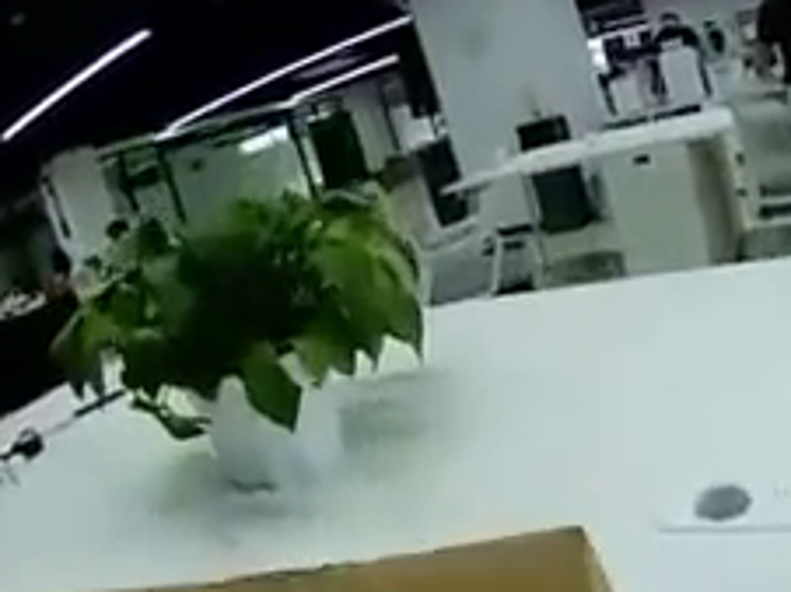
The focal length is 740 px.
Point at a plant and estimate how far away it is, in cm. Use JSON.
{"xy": [253, 324], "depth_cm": 64.3}
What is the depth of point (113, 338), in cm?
65.2
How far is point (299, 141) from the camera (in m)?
5.379
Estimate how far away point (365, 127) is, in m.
5.573
